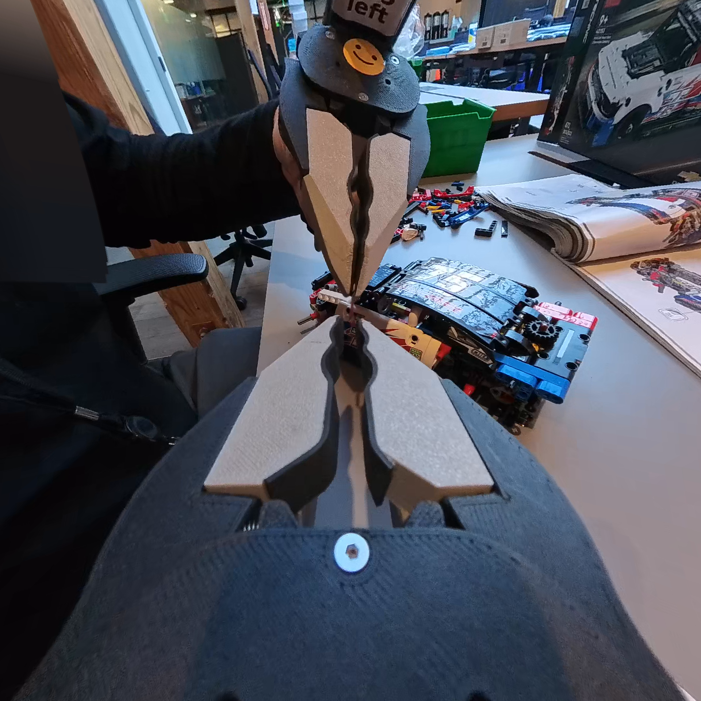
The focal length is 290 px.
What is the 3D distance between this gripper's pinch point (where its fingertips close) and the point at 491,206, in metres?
0.46

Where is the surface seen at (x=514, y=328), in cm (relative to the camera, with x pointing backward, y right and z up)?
(-20.8, 11.6, 1.6)

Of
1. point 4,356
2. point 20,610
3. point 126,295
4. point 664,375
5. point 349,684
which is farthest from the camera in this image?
point 126,295

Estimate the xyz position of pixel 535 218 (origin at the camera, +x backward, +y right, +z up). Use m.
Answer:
(-0.390, 0.245, 0.175)

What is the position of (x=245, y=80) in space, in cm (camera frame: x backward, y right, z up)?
(-409.0, -145.5, 374.9)

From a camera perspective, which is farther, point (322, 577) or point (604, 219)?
point (604, 219)

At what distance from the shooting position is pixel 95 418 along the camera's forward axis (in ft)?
0.70

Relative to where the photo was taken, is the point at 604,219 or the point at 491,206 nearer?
the point at 604,219

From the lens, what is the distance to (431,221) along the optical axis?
0.47 metres

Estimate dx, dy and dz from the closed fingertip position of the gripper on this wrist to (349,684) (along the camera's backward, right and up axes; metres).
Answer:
(0.116, 0.000, -0.056)

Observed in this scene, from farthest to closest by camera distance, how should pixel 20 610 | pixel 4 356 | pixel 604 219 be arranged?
pixel 604 219 → pixel 4 356 → pixel 20 610

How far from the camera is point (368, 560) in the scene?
49 mm

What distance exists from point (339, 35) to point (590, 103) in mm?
717

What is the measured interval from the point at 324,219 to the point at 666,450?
258 mm

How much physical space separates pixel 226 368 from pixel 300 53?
334 mm

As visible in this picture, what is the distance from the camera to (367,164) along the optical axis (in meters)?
0.16

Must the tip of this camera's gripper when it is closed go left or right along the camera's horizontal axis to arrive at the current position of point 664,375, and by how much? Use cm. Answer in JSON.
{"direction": "right", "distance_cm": 24.7}

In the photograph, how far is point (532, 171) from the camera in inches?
23.06

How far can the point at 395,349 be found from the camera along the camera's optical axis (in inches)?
4.35

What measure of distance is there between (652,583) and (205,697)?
0.704 ft

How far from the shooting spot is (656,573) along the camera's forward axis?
14.9 centimetres

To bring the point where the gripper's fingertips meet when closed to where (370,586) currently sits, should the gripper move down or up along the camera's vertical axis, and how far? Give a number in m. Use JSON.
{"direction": "down", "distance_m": 0.051}

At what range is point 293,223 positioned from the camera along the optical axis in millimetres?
524

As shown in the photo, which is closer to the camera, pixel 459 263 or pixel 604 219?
pixel 459 263

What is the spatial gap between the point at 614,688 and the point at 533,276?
1.225ft

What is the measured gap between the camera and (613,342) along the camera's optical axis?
260mm

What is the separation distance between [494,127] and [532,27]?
3076mm
